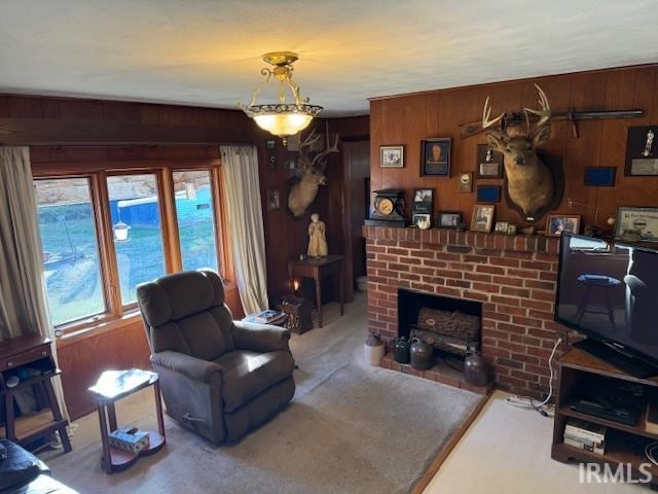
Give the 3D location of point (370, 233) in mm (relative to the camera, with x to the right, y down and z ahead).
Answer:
(382, -127, 4062)

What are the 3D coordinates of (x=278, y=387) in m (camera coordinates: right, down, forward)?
(-0.38, 1.05, 3.32)

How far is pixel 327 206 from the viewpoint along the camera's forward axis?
579 centimetres

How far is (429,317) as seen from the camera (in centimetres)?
398

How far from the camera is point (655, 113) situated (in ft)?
9.23

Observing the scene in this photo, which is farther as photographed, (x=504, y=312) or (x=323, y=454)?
(x=504, y=312)

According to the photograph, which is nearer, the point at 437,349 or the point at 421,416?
the point at 421,416

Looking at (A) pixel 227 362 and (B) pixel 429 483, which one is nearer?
(B) pixel 429 483

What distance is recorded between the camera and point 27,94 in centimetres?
299

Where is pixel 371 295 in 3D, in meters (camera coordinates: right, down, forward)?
(0.41, 0.47, 4.26)

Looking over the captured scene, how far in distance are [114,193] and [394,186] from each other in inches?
95.2

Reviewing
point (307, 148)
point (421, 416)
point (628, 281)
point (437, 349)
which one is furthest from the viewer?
point (307, 148)

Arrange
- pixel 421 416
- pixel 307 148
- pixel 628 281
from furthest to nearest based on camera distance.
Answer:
pixel 307 148 → pixel 421 416 → pixel 628 281

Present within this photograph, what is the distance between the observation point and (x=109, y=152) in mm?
3613

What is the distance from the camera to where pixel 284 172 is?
5191 millimetres

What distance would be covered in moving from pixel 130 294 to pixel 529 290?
11.0 ft

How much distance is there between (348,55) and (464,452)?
250 cm

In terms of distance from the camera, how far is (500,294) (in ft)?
11.5

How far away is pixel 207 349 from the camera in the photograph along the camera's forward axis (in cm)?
343

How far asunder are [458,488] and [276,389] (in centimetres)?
140

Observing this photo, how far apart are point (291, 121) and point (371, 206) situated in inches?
79.1

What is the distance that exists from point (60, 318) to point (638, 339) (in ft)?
13.2

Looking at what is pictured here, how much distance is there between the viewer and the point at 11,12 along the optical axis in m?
1.39
